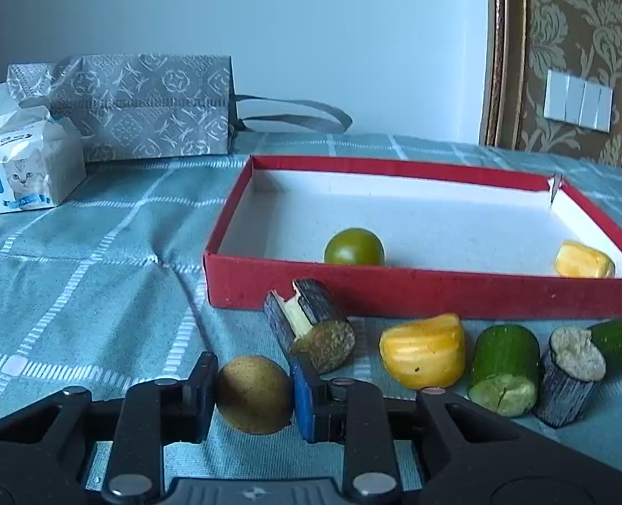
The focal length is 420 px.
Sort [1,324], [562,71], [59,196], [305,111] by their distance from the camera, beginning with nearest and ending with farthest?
[1,324], [59,196], [305,111], [562,71]

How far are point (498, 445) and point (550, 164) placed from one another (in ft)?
2.082

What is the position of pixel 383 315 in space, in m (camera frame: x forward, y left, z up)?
(0.224, -0.040, -0.034)

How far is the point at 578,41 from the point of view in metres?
0.589

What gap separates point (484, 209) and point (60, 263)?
362mm

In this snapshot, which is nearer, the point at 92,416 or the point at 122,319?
the point at 92,416

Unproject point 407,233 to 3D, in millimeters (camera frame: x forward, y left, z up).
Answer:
(317, -75, 15)

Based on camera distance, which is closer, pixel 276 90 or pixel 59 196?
pixel 59 196

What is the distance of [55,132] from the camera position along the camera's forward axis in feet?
1.089

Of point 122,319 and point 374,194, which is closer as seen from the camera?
point 122,319

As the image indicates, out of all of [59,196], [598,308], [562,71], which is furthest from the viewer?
[562,71]

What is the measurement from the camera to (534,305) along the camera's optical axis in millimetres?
220

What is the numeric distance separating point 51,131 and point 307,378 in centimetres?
35.7

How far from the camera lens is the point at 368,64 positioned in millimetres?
699

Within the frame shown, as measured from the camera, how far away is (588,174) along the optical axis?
21.13 inches

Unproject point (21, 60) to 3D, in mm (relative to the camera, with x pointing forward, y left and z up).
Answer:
(642, 584, 411)

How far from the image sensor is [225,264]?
0.210m

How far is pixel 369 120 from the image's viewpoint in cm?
74.9

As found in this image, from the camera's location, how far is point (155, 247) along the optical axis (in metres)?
0.279

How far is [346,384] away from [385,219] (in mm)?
246

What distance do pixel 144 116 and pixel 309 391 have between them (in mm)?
428

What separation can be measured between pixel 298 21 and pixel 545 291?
637mm

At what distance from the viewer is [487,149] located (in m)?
0.600
